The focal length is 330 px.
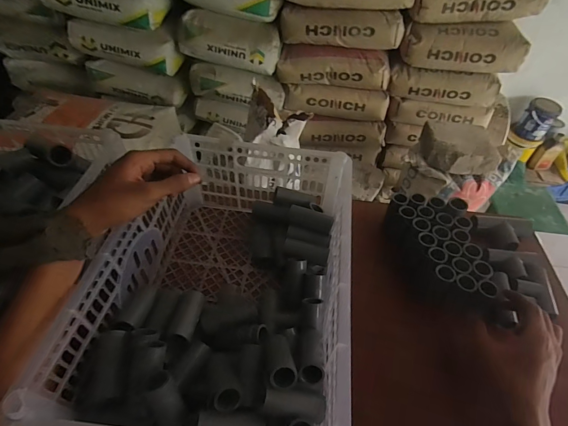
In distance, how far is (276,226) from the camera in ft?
1.762

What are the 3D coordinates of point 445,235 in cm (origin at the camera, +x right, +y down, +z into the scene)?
(25.2, 3.6, 50.9)

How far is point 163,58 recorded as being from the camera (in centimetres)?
124.6

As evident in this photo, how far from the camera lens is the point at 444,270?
0.464 m

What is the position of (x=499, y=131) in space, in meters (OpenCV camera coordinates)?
(0.988, -0.369, 1.511)

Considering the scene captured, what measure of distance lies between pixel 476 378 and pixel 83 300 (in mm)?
455

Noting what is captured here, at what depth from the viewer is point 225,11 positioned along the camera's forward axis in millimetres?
1185

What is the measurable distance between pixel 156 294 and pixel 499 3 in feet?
4.342

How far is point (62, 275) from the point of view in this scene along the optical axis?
0.339 m

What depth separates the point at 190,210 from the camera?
23.99 inches

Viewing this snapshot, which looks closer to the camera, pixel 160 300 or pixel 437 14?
pixel 160 300

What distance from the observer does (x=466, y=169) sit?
1.030m

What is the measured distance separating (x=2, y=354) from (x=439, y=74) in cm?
137.9

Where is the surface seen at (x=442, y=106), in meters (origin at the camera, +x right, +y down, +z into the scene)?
(0.616, -0.408, 1.292)

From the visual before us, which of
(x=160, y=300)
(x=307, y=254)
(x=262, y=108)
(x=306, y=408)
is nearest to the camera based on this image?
(x=306, y=408)

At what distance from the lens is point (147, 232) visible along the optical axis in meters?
0.452

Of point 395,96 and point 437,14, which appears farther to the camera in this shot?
point 395,96

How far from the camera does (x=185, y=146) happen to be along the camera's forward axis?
1.748 ft

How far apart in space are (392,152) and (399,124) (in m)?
0.127

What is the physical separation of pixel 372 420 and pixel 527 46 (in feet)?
4.213

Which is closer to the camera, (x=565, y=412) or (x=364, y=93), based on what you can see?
(x=565, y=412)

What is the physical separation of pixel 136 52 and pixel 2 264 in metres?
1.107

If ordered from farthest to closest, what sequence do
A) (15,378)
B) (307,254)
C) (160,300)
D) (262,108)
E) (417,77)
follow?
(417,77)
(262,108)
(307,254)
(160,300)
(15,378)
